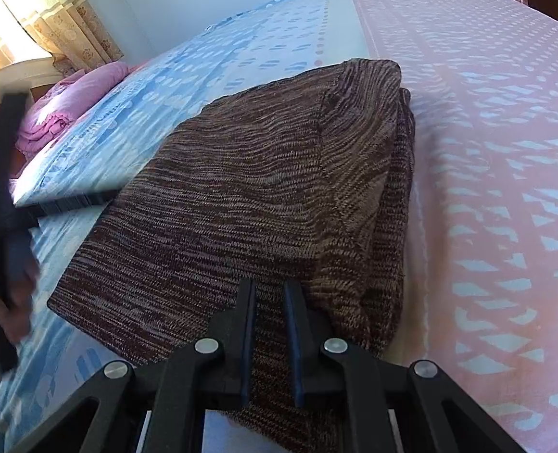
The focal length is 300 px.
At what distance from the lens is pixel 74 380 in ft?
0.456

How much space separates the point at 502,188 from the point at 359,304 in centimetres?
9.9

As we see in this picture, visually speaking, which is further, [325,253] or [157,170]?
[157,170]

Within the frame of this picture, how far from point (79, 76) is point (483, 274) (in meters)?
1.789

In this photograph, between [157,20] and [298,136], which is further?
[157,20]

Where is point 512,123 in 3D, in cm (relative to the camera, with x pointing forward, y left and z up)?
(13.8, -15.2, 6.4)

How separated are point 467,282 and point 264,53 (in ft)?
1.413

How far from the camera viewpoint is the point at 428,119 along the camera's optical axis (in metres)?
0.171

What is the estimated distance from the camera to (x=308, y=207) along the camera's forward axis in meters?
0.130

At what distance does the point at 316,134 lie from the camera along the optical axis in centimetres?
15.9

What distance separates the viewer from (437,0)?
36.9cm

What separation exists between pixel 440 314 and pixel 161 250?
139mm

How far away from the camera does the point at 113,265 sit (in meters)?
0.154

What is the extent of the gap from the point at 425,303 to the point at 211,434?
0.103 m

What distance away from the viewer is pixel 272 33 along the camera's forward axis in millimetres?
490

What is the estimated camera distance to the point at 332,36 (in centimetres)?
36.0

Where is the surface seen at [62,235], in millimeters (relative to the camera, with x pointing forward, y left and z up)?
(290, 263, -14)

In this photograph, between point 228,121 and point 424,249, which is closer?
point 424,249

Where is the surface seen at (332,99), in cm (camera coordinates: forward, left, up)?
(17.3, -3.5, 8.0)

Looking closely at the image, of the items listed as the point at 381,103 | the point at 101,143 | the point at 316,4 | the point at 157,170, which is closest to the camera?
the point at 381,103

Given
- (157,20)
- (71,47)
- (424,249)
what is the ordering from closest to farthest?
(424,249) → (71,47) → (157,20)

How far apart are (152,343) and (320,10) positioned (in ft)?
2.207

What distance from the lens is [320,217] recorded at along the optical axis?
0.405ft
